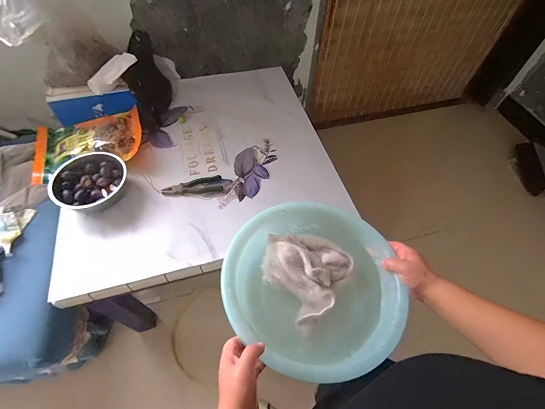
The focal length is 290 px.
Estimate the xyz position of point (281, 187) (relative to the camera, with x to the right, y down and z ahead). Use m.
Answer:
(0.031, -0.058, 1.016)

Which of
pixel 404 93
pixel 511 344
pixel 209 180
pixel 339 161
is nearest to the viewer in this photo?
pixel 511 344

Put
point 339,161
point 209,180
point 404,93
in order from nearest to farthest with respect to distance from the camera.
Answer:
point 209,180 < point 339,161 < point 404,93

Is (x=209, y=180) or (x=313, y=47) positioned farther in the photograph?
(x=313, y=47)

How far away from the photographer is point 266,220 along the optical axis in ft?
1.920

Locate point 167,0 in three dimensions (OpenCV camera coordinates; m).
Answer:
(-0.395, -0.769, 1.104)

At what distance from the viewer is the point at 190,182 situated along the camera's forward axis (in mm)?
986

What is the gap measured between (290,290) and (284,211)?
0.508ft

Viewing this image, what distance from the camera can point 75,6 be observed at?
3.378 ft

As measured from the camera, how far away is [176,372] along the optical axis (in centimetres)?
120.9

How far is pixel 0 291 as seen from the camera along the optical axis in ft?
3.015

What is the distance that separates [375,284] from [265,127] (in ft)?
2.576

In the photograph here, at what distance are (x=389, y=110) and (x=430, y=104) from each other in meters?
0.306

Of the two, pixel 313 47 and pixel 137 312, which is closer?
pixel 137 312

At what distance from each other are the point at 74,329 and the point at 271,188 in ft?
2.857

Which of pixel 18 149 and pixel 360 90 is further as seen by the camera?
pixel 360 90

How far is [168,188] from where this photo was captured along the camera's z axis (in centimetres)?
96.9

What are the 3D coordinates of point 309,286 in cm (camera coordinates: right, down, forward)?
(6.7, 15.0, 53.8)

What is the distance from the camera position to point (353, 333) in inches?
21.54

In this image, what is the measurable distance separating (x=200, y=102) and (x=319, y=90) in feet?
2.731

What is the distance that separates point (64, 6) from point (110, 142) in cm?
50.3

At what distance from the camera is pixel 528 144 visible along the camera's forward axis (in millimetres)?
1693

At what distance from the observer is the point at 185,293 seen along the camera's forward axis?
4.501 feet
